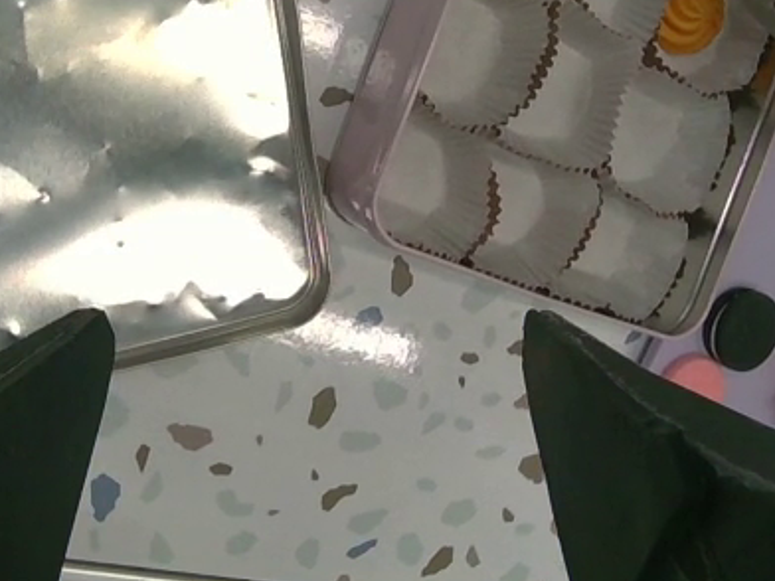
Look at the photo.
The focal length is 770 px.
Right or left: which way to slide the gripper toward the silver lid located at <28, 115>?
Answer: left
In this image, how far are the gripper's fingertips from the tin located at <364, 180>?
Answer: 0.161m
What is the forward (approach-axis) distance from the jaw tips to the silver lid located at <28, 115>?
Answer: 0.141m
